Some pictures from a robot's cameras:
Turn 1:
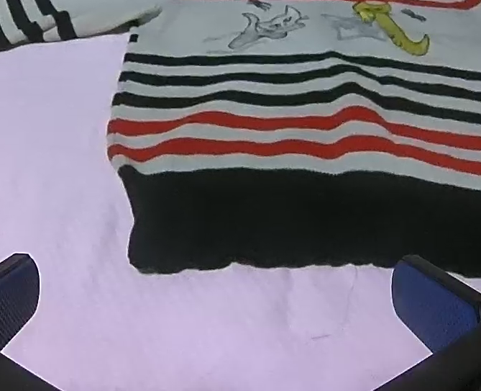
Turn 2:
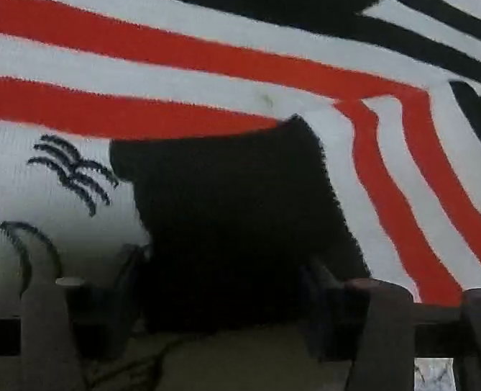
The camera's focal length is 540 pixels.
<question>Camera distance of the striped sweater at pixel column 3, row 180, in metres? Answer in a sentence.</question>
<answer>Along the camera's viewing axis, the striped sweater at pixel column 3, row 180 is 0.154 m out.</answer>
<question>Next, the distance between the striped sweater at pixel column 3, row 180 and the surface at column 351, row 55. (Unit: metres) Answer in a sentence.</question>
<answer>A string stretched from the striped sweater at pixel column 3, row 180 to the surface at column 351, row 55 would measure 0.166 m.</answer>
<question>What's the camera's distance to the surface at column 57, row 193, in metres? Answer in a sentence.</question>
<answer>The camera depth at the surface at column 57, row 193 is 0.160 m.</answer>
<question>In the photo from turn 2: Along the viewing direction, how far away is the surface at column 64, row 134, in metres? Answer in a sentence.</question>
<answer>The distance between the lens and the surface at column 64, row 134 is 0.170 m.</answer>
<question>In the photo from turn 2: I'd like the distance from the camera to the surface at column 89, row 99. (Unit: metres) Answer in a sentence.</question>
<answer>The camera's distance to the surface at column 89, row 99 comes out to 0.180 m.</answer>
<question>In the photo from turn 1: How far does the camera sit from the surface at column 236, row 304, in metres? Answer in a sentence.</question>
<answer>The z-distance from the camera to the surface at column 236, row 304 is 0.375 m.</answer>
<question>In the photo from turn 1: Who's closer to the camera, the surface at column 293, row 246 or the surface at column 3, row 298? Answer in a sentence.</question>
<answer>Looking at the surface at column 293, row 246 and the surface at column 3, row 298, the camera sits closer to the surface at column 3, row 298.</answer>
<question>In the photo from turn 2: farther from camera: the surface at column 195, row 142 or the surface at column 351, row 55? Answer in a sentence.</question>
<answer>Of the surface at column 195, row 142 and the surface at column 351, row 55, the camera is farther from the surface at column 351, row 55.</answer>
